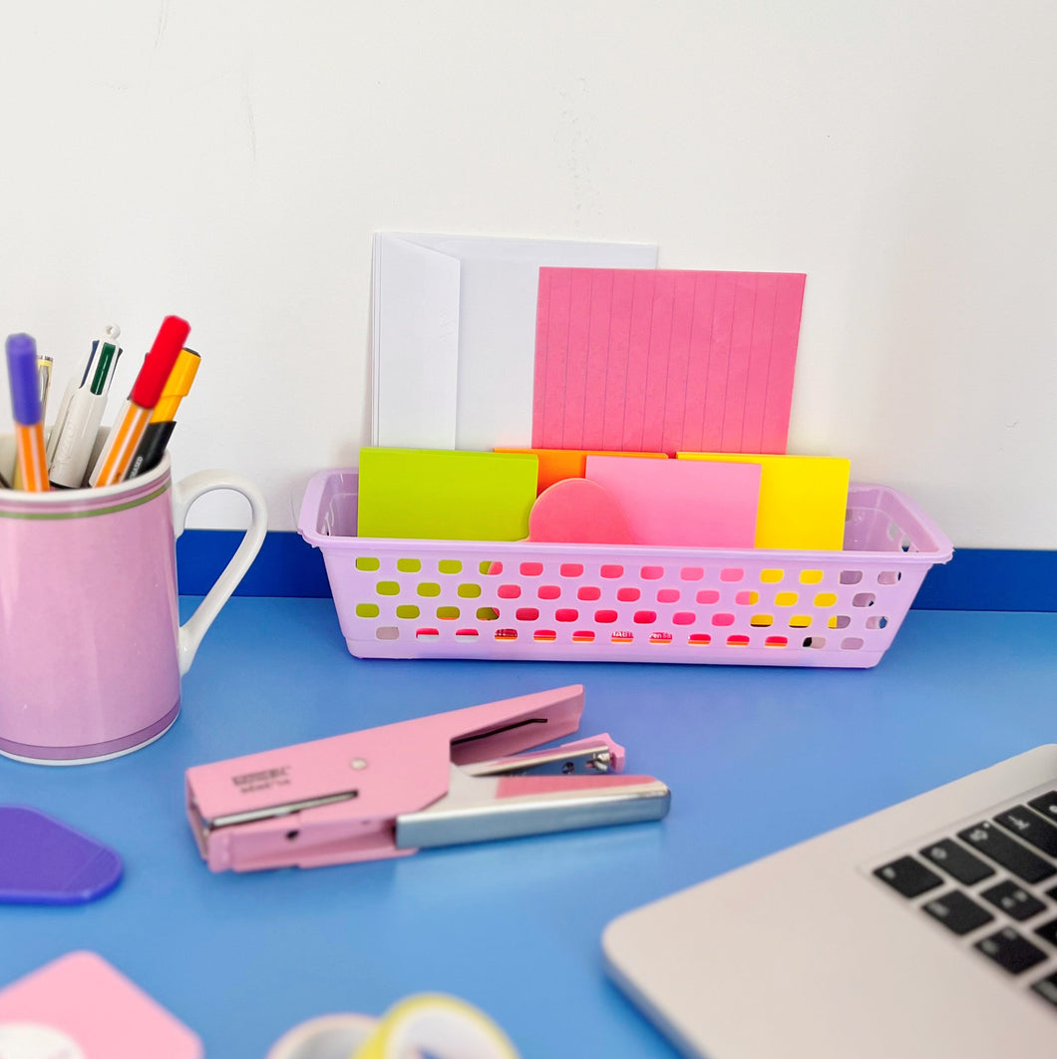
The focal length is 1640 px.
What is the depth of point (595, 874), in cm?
55.2
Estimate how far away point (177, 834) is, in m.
0.560
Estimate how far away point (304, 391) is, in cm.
69.7
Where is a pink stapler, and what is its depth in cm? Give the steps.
Pixel: (415, 786)
Edge pixels: (190, 816), (657, 782)
Size in pixels = √((657 - 190)² + (816 - 782)²) = 468 px
Physical size ≈ 15.8 cm
Depth = focal length · physical size / size in pixels = 1640 · 15.8 / 468 = 55.4 cm
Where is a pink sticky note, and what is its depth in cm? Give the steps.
Pixel: (664, 359)
Edge pixels: (537, 363), (796, 355)
Size in pixels = √((796 - 537)² + (363 - 355)²) = 259 px
Physical size ≈ 11.0 cm
Depth = focal length · physical size / size in pixels = 1640 · 11.0 / 259 = 69.7 cm
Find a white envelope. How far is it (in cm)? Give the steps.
Pixel: (464, 334)
Edge pixels: (377, 444), (538, 240)
Size in pixels = √((538 - 377)² + (444 - 240)²) = 260 px
Physical size ≈ 10.8 cm
Depth = focal length · physical size / size in pixels = 1640 · 10.8 / 260 = 68.1 cm
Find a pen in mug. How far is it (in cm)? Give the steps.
Pixel: (140, 404)
Edge pixels: (102, 484), (180, 319)
Size in pixels = √((180 - 102)² + (484 - 319)²) = 183 px
Physical size ≈ 6.3 cm
Depth = focal length · physical size / size in pixels = 1640 · 6.3 / 183 = 56.5 cm
